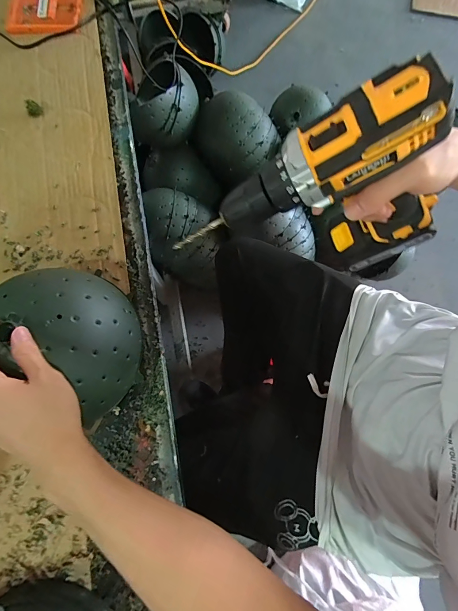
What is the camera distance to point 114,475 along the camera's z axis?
11.05 inches

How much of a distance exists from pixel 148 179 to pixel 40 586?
0.976 meters

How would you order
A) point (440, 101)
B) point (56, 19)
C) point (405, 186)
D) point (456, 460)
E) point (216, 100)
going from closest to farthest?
point (440, 101), point (405, 186), point (456, 460), point (56, 19), point (216, 100)

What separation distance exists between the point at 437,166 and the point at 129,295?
0.371 metres

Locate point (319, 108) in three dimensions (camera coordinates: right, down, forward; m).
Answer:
(0.278, -0.596, 1.016)

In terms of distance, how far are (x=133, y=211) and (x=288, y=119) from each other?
2.511 feet

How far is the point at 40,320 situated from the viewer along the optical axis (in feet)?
1.116

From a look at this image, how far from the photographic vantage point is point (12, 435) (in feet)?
0.908

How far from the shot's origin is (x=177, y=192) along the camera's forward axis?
3.059 feet

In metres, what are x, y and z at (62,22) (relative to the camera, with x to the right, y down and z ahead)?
(-0.291, -0.492, 0.591)

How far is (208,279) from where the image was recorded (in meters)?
1.021

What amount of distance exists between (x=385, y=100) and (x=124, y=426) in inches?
16.53

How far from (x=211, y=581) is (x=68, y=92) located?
680mm

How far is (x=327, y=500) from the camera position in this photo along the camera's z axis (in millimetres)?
436

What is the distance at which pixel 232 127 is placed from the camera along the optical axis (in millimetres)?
915

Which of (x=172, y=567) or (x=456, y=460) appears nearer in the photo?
(x=172, y=567)

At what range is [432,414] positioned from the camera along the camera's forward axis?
0.372m

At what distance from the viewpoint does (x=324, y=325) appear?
1.716 ft

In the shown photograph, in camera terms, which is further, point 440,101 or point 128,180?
point 128,180

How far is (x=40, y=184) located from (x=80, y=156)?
7.3 centimetres

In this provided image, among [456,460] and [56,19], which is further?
[56,19]

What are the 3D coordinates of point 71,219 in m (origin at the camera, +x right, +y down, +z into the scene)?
(-0.230, -0.124, 0.485)

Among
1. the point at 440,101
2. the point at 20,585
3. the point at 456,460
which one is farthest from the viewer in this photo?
the point at 20,585
